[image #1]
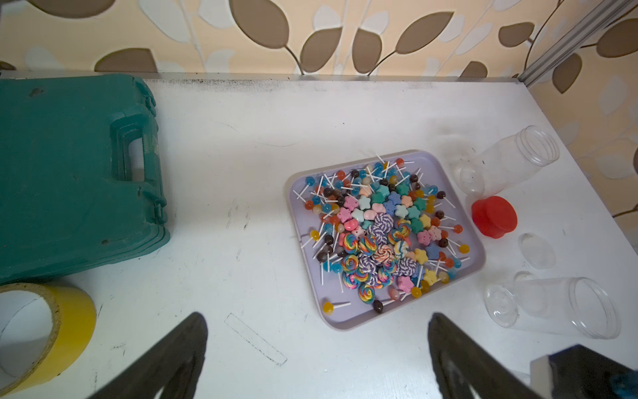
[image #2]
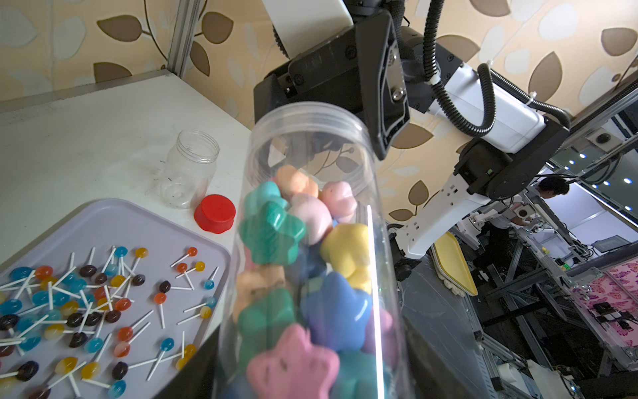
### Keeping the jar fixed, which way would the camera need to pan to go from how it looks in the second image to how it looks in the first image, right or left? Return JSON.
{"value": "left"}

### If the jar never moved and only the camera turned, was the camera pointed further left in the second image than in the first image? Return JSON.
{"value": "no"}

